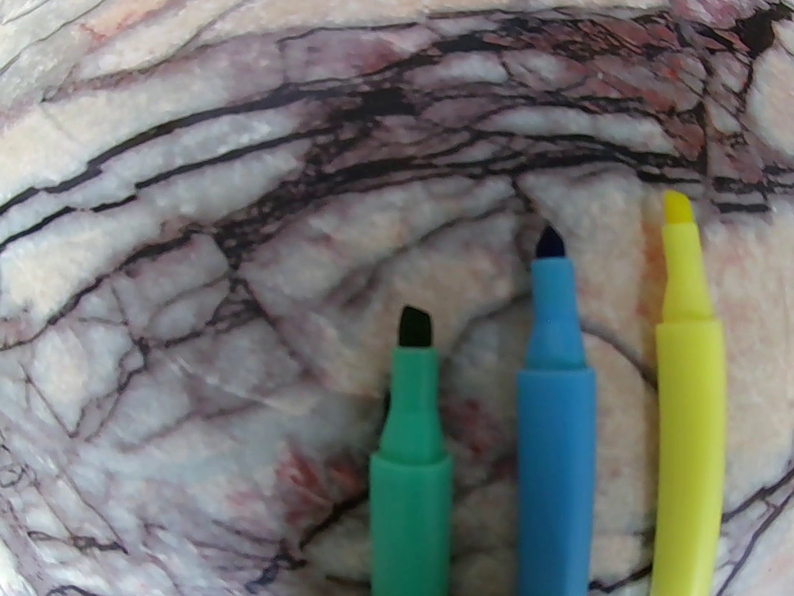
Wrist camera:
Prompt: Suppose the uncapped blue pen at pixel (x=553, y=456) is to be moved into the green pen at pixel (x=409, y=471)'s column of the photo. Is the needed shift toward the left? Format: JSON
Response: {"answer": "yes"}

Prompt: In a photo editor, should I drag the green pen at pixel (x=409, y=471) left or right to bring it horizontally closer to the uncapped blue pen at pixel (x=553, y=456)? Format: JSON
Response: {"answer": "right"}

